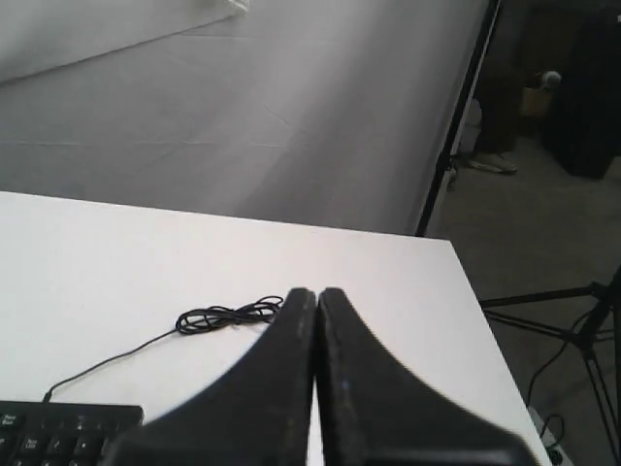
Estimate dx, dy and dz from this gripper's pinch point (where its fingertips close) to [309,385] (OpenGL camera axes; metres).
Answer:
(-0.002, 0.006, 0.043)

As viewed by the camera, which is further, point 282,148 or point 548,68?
point 548,68

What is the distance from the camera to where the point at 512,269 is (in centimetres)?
192.1

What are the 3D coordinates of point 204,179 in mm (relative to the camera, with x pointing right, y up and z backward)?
(-259, 83, -1171)

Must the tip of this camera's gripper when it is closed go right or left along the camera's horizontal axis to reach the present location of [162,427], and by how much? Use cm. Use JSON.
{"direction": "left", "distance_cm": 1.9}

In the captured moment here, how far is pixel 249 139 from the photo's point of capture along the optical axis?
43.69 inches

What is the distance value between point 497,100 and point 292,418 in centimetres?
285.6

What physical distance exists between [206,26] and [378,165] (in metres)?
0.49

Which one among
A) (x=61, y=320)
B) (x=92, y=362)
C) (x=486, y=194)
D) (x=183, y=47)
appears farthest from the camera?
(x=486, y=194)

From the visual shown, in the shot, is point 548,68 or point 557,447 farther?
point 548,68

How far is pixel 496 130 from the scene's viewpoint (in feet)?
8.98

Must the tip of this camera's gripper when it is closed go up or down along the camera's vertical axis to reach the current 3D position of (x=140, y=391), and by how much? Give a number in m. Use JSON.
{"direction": "down", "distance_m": 0.128}

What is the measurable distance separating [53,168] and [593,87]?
2811 mm

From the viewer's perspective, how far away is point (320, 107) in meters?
1.07

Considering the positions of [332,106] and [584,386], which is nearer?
[332,106]

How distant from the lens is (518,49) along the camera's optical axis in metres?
2.96

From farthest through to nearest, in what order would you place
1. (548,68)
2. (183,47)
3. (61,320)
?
1. (548,68)
2. (183,47)
3. (61,320)

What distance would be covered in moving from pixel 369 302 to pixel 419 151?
64.1 centimetres

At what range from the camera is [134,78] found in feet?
3.39

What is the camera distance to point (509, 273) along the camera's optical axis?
1.90 metres

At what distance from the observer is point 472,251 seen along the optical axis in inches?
78.15

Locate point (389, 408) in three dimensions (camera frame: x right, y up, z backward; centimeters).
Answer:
(1.1, -2.6, -6.4)

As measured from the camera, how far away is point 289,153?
1.12m

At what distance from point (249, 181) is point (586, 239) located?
1.78 metres

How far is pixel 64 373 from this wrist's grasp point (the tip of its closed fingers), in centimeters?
40.7

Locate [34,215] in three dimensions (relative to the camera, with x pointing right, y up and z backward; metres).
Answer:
(-0.361, -0.003, -0.633)

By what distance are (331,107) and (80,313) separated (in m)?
0.72
